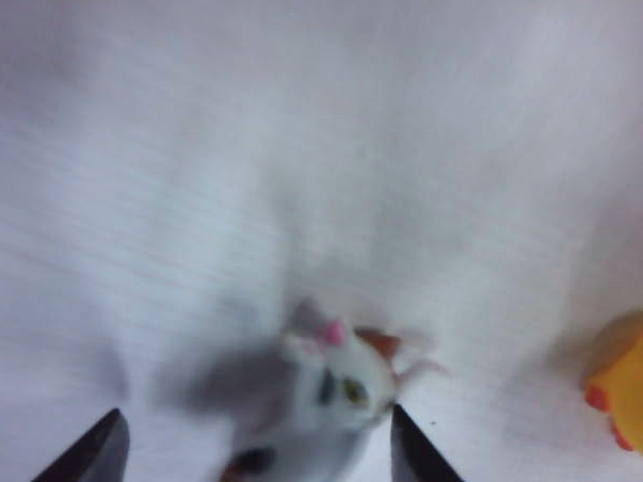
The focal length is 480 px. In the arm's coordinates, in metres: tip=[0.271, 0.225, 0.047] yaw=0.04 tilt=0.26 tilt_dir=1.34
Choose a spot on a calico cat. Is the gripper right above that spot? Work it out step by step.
Calico cat: at (346, 386)
Going straight down, the gripper lands at: (264, 370)
Error right in the image ≈ 0.018 m
Error up in the image ≈ -0.003 m
Image right, in the arm's axes = (cos(yaw), sin(yaw)) = (cos(0.04), sin(0.04)) = (0.999, 0.040)
Image up, in the arm's axes = (-sin(yaw), cos(yaw)) = (-0.040, 0.999)
Move = error right × image right + error up × image up = 0.018 × (0.999, 0.040) + (-0.003) × (-0.040, 0.999) = (0.018, -0.002) m
Target = tip + move = (0.271, 0.225) + (0.018, -0.002) = (0.289, 0.223) m
Distance to move = √(0.018² + (-0.002)²) = 0.018 m
Lined up (within 0.02 m)? 0.018 < 0.02, so yes
